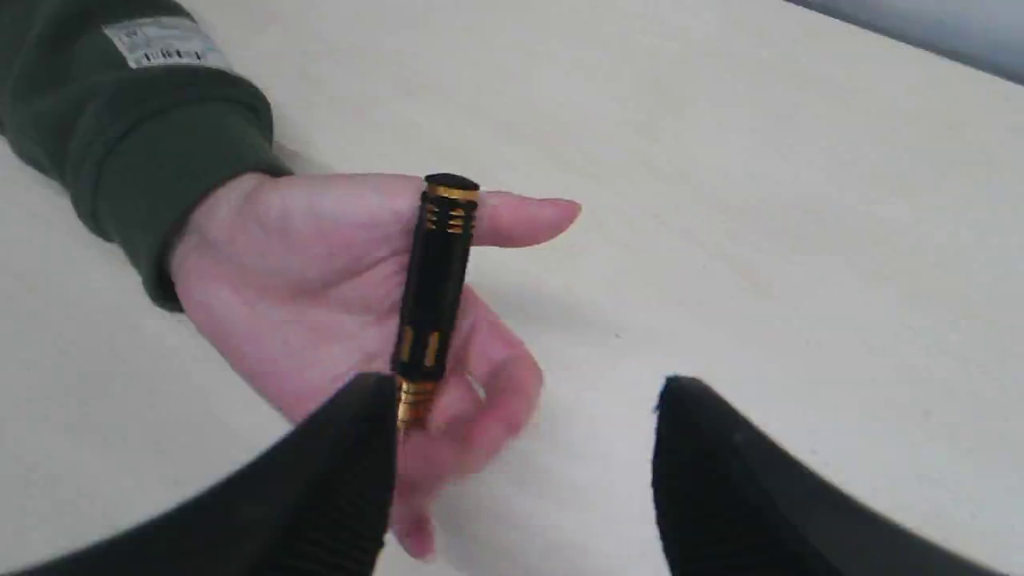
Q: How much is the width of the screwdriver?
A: 17 millimetres
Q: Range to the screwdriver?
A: 205 millimetres
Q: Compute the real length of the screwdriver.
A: 76 millimetres
